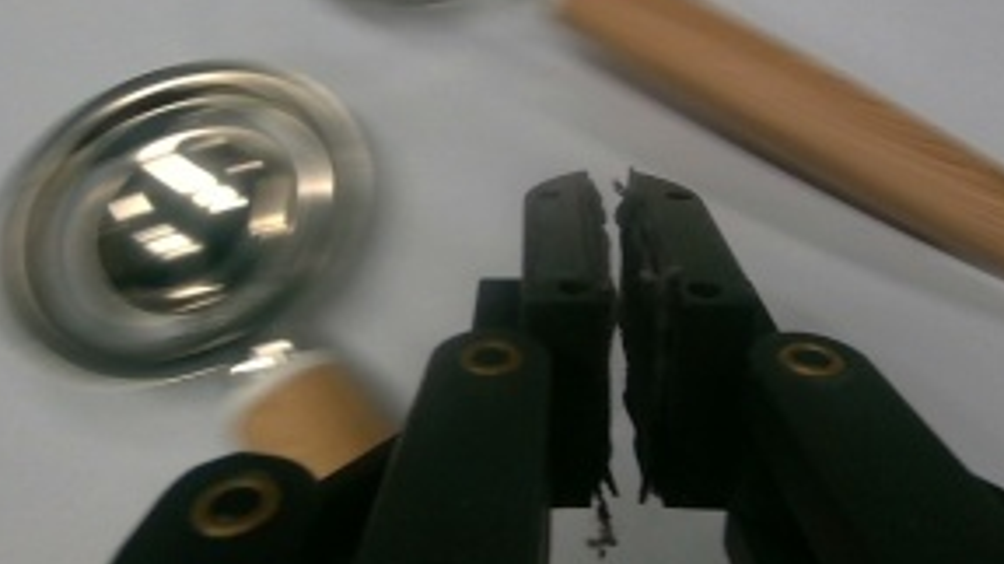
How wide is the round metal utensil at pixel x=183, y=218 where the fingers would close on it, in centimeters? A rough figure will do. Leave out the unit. 7
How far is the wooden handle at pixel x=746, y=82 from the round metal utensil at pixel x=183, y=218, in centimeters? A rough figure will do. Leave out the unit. 11
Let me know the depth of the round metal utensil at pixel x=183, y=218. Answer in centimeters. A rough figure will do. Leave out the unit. 15
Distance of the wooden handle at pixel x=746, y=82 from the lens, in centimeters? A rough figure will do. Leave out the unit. 15
